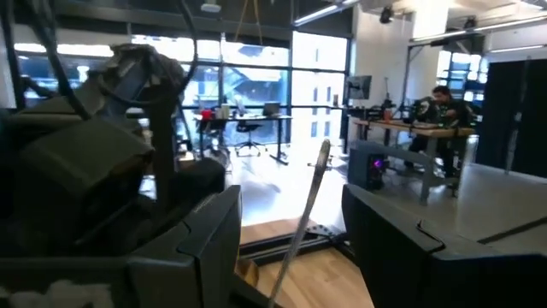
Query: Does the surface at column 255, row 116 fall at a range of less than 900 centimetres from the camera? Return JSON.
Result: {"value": true}
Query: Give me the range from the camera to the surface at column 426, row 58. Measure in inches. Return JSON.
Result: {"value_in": 173.7}
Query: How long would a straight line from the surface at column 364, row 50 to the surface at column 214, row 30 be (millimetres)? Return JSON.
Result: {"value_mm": 2695}
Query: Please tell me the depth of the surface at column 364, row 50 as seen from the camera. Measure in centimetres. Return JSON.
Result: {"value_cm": 505.6}
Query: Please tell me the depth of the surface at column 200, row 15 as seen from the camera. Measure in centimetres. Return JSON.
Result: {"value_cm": 412.4}
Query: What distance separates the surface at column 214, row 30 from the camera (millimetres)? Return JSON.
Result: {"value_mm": 4264}
